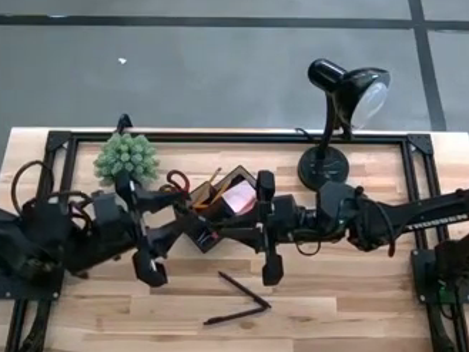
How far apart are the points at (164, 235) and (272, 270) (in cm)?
17.4
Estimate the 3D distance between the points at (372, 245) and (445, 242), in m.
0.252
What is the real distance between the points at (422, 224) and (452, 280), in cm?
27.0
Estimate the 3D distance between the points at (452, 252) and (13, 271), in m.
0.861
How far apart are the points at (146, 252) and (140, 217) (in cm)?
7.9
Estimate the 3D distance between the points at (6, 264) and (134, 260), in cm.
39.5
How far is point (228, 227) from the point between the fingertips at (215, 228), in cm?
2.3
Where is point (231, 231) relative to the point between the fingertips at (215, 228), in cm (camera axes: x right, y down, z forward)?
2.6, 0.4, -1.1
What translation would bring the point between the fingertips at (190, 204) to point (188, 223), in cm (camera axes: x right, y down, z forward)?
-0.1, 2.7, -0.9
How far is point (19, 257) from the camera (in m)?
0.883
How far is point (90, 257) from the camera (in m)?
0.667
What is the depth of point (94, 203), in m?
0.618
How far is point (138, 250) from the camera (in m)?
0.638
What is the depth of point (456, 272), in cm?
88.9
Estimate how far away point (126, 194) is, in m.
0.703
